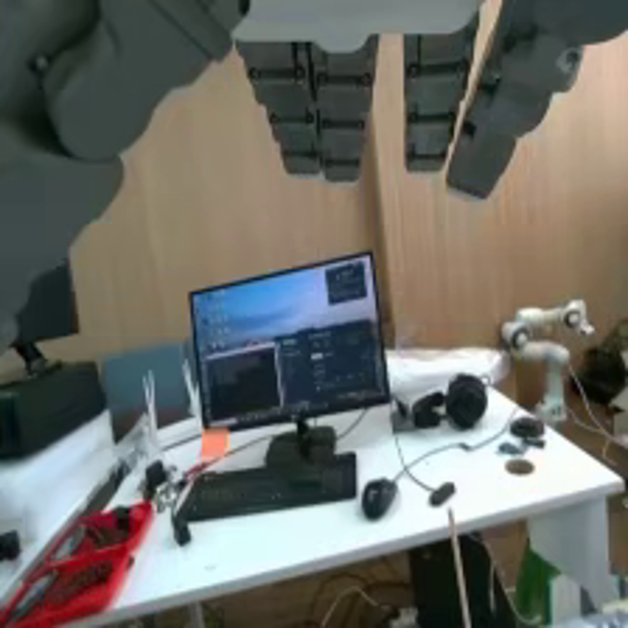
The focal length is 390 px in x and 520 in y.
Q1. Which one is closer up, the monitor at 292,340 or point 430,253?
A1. Looks like the monitor at 292,340.

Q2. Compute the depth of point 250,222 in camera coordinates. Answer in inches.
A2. Roughly 111.5 in from the viewpoint.

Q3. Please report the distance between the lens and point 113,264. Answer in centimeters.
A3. Roughly 282.2 cm.

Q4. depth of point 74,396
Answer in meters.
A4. I'd estimate 1.188 m.

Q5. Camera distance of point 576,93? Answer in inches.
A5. About 105.0 in from the camera.

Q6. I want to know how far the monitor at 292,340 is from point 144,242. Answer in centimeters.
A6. It comes to 214.8 cm.

